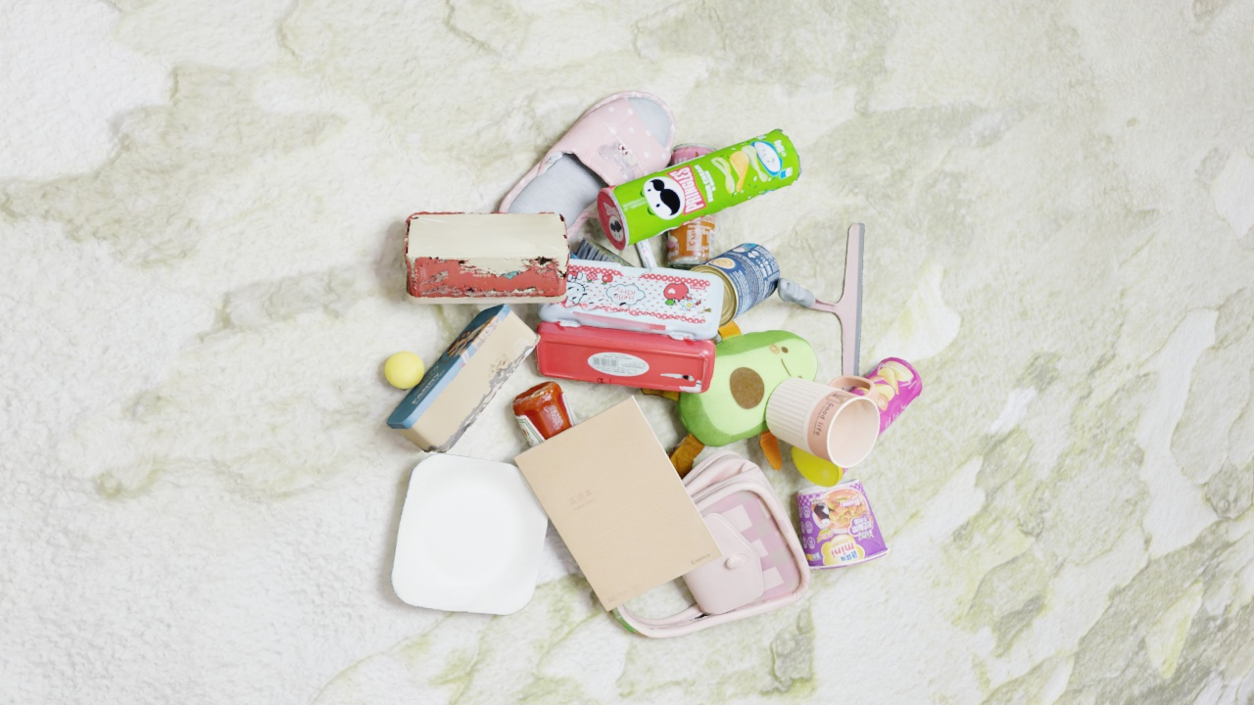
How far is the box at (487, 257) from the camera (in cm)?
93.7
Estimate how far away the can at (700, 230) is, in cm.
109.8
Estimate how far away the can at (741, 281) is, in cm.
105.9
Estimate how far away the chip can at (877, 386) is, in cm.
116.4
